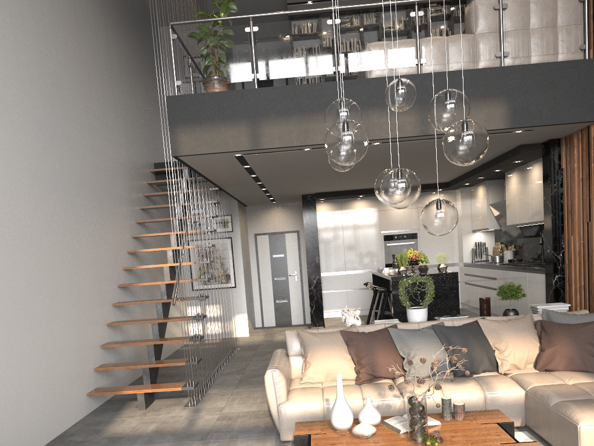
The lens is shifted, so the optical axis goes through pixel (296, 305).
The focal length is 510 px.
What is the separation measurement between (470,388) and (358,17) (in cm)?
378

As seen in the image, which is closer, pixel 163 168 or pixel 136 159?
pixel 136 159

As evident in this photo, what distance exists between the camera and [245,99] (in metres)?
5.14

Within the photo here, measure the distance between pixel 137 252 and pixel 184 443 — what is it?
3866mm

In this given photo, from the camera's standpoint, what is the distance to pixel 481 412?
3577 mm

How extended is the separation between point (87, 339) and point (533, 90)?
5.34 meters

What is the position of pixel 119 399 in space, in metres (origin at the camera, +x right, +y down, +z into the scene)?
(-2.11, 1.11, 6.04)

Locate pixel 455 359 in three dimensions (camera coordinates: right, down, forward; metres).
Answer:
(0.97, 0.33, 3.11)

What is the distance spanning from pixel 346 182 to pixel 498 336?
4.42 meters

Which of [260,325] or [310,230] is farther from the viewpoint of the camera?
[260,325]

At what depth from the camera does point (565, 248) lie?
5.90 m

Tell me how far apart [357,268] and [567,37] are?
551 centimetres

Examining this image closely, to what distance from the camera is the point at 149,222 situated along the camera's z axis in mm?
7549

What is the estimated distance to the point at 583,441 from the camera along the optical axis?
10.7 feet

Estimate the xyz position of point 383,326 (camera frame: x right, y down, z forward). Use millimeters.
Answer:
(834, 202, 4914)

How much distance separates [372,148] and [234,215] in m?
4.68

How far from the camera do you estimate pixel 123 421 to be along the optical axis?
17.0 ft

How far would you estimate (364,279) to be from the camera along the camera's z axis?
10.0 meters

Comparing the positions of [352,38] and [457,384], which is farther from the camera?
[352,38]

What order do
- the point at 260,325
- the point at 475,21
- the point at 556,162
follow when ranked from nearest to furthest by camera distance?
the point at 475,21 < the point at 556,162 < the point at 260,325

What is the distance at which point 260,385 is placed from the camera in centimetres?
619

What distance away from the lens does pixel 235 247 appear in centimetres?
990

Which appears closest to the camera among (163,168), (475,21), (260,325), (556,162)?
(475,21)
